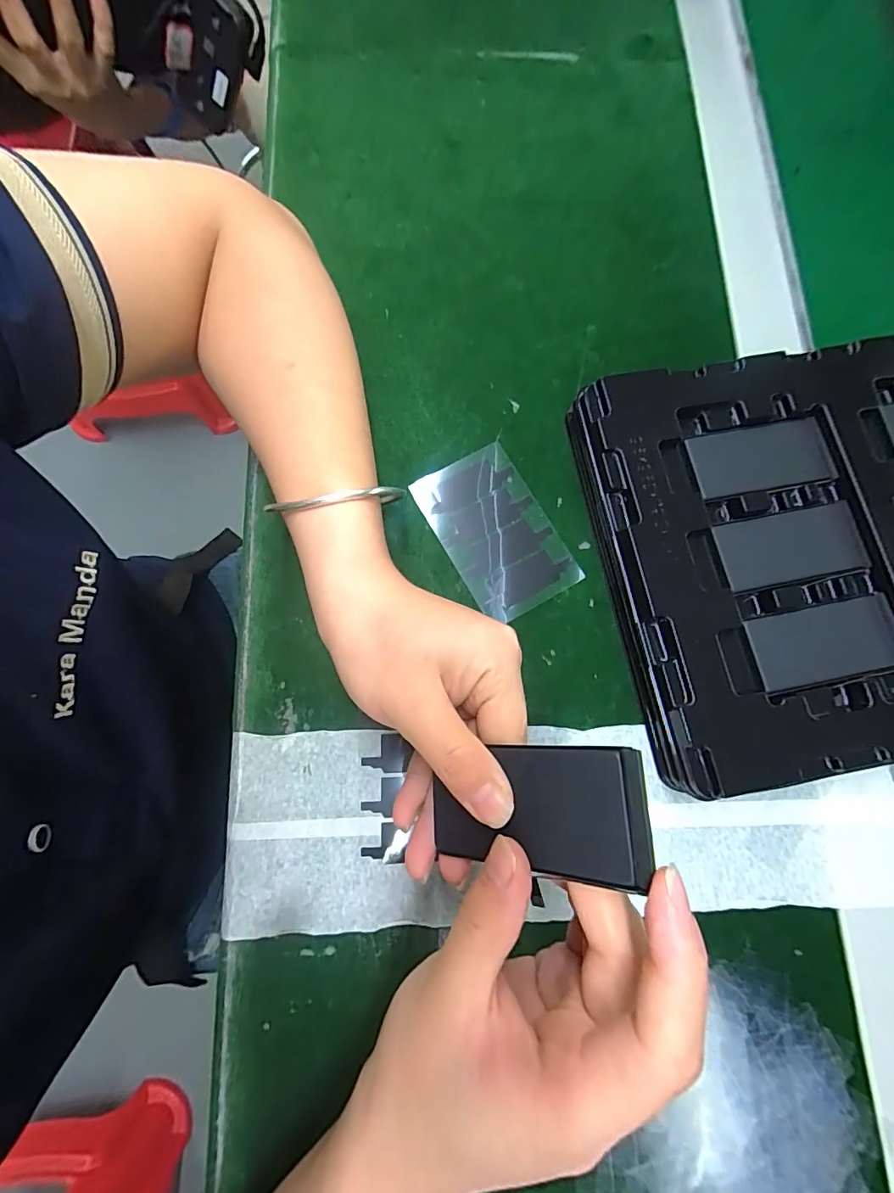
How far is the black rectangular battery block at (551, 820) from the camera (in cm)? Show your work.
Endpoints: (433, 813), (649, 822)
True span ~ 7.1 cm
Span in the image = sqrt((649 - 433)**2 + (822 - 813)**2) = 216 px
Focal length ~ 470 px
Distance from the camera = focal length * true span / span in the image = 470 * 7.1 / 216 = 15.4 cm
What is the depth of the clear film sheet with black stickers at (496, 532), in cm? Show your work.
Endpoints: (454, 462), (539, 605)
True span ~ 9.4 cm
Span in the image = sqrt((539 - 454)**2 + (605 - 462)**2) = 166 px
Distance from the camera = focal length * true span / span in the image = 470 * 9.4 / 166 = 26.6 cm
